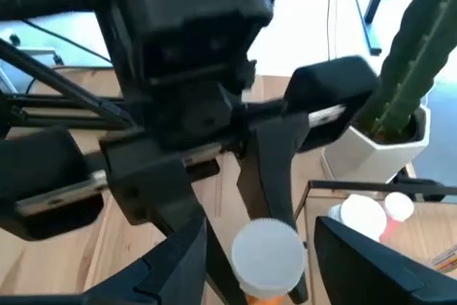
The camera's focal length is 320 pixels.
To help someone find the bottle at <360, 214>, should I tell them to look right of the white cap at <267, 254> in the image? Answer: Yes.
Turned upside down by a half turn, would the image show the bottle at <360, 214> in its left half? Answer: Yes.
